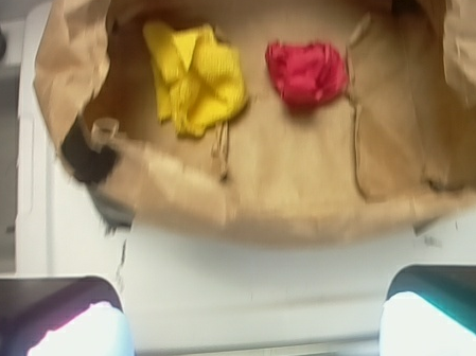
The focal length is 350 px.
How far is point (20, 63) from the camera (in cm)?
29.2
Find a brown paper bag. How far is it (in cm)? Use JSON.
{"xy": [271, 219], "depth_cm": 13.6}
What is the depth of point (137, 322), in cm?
25.3
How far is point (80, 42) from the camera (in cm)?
18.1
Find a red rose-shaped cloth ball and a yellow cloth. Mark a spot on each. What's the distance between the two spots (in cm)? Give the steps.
Red rose-shaped cloth ball: pixel (305, 73), depth ≈ 23.8 cm
Yellow cloth: pixel (195, 76), depth ≈ 24.0 cm
Gap in the image plane ≈ 7.6 cm
Depth gap = 24.0 - 23.8 = 0.2 cm
Total distance = √(gap in the image plane² + depth gap²) = √(7.6² + 0.2²) = 7.6 cm
